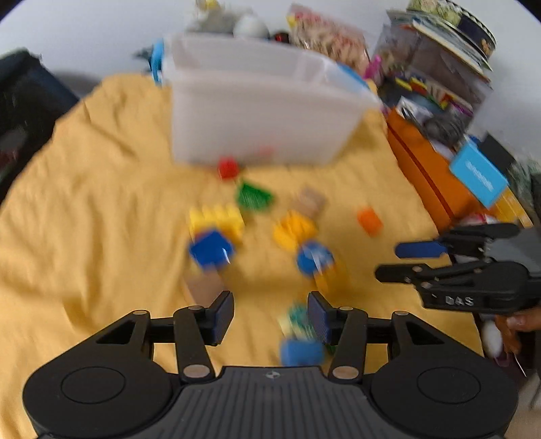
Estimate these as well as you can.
Question: Would you say the translucent white bin near (257,111) sits under 30 cm away from the camera? Answer in JSON.
Answer: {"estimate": true}

Question: Can you see whether the blue card near (478,176) or the blue block near (211,252) is farther from the camera? Answer in JSON.
Answer: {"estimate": "blue card"}

Question: depth from camera for the red block near (228,168)
In centimetres, please. No need to be exact. Answer in JSON.
Answer: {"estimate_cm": 29}

Question: Work out how far the orange box near (429,176) is from pixel (190,98). In centimetres, please. No need to be exact. Answer in JSON.
Answer: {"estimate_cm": 41}

Question: which is deeper the blue disc near (314,258) or the orange block near (370,220)
Answer in JSON.
Answer: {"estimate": "orange block"}

